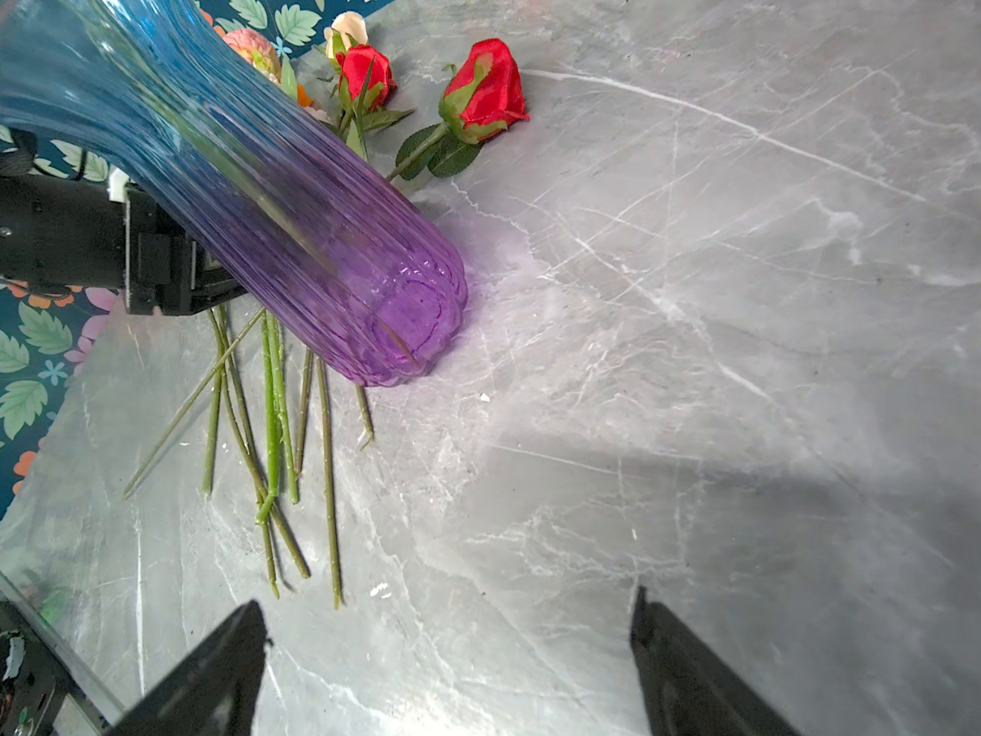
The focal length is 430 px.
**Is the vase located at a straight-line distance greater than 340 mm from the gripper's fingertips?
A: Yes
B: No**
B

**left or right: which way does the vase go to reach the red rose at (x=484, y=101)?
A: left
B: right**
B

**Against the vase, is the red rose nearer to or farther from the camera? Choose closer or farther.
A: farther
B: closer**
A

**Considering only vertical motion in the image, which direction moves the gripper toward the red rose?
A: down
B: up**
B

